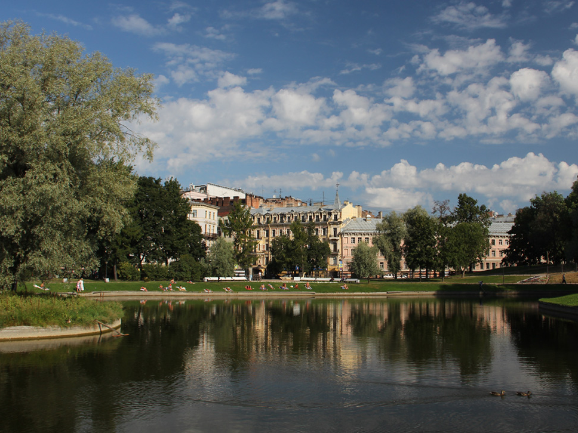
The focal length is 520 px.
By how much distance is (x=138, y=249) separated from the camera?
7702 centimetres

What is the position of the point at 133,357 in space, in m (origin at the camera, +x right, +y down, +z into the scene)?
(-6.76, 6.14, 22.39)

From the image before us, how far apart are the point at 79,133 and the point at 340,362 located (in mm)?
18852

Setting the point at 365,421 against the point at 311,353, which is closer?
the point at 365,421

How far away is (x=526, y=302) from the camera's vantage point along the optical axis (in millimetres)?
63237

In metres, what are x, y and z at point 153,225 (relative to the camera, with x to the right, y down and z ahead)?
(-21.00, 1.34, 79.65)

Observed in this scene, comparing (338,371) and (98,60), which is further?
(98,60)

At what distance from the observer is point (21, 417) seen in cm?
1407

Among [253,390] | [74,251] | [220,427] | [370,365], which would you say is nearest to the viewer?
[220,427]

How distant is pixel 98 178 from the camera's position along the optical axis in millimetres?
30731

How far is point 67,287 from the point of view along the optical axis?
193 feet

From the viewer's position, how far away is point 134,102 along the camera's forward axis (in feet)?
108

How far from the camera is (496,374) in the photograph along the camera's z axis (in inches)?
785

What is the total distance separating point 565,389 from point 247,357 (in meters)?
12.4

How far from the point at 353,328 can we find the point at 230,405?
63.7ft

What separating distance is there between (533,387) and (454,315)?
93.2ft

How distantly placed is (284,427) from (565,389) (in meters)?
10.3

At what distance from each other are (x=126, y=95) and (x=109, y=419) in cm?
2316

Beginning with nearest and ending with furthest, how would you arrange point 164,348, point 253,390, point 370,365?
point 253,390, point 370,365, point 164,348

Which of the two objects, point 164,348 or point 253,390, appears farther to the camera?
point 164,348

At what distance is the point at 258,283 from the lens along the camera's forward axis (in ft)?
253

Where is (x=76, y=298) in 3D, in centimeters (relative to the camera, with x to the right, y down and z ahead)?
(-1278, 493, 3093)

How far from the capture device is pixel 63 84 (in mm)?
29197
